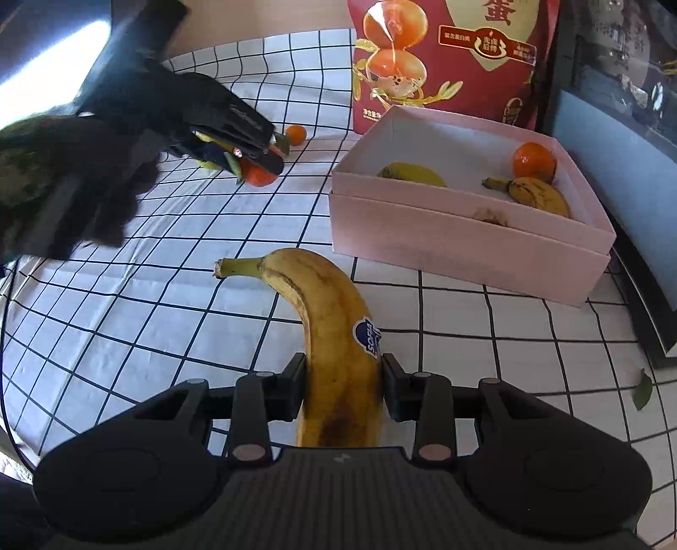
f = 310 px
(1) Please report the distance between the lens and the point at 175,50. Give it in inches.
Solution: 15.6 inches.
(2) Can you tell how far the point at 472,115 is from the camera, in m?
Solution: 0.315 meters.
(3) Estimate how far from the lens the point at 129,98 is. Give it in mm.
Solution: 118 millimeters.
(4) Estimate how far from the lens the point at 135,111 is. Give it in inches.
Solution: 4.9 inches.
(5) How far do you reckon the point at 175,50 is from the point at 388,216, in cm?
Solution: 54.1 centimeters.
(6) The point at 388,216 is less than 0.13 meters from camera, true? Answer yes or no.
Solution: No.
